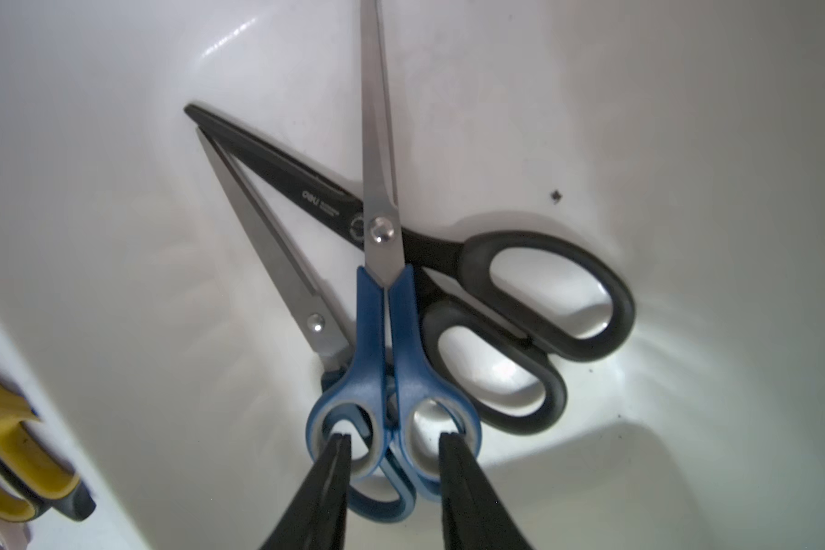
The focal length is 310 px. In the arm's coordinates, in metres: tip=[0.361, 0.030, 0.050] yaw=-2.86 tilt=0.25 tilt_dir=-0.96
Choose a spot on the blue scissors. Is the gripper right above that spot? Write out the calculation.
Blue scissors: pixel (381, 284)
Where the gripper would land: (392, 423)
Error right in the image ≈ -0.005 m
Error up in the image ≈ 0.042 m
Image right, in the arm's axes = (cos(yaw), sin(yaw)) = (cos(-2.86), sin(-2.86)) = (-0.961, -0.278)
Image up, in the arm's axes = (-sin(yaw), cos(yaw)) = (0.278, -0.961)
Move = error right * image right + error up * image up = -0.005 * (-0.961, -0.278) + 0.042 * (0.278, -0.961) = (0.016, -0.039) m
Goal = tip + move = (0.361, 0.030) + (0.016, -0.039) = (0.377, -0.009) m
Length of the move = sqrt(0.016^2 + (-0.039)^2) = 0.042 m
Lined up (within 0.02 m)? 0.042 >= 0.02, so no
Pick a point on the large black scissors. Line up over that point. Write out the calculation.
Large black scissors: pixel (469, 259)
Where the gripper would land: (392, 423)
Error right in the image ≈ 0.026 m
Error up in the image ≈ 0.050 m
Image right, in the arm's axes = (cos(yaw), sin(yaw)) = (cos(-2.86), sin(-2.86)) = (-0.961, -0.278)
Image up, in the arm's axes = (-sin(yaw), cos(yaw)) = (0.278, -0.961)
Move = error right * image right + error up * image up = 0.026 * (-0.961, -0.278) + 0.050 * (0.278, -0.961) = (-0.011, -0.055) m
Goal = tip + move = (0.361, 0.030) + (-0.011, -0.055) = (0.350, -0.025) m
Length of the move = sqrt((-0.011)^2 + (-0.055)^2) = 0.056 m
Lined up already (within 0.02 m)? 0.056 >= 0.02, so no
